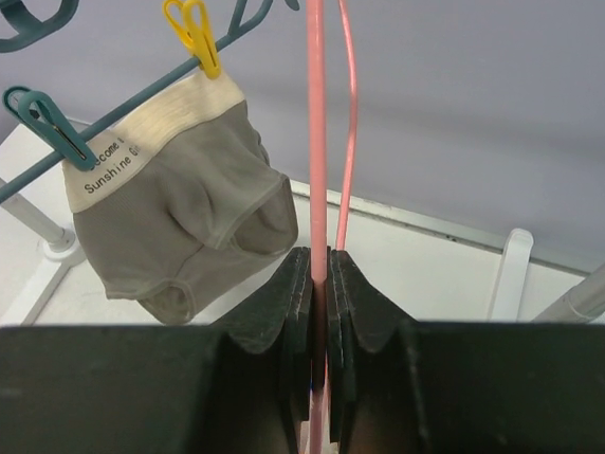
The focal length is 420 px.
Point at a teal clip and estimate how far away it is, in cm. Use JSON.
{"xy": [34, 109], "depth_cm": 22.4}
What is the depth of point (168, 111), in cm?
28.8
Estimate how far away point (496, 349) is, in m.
0.032
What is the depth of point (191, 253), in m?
0.356
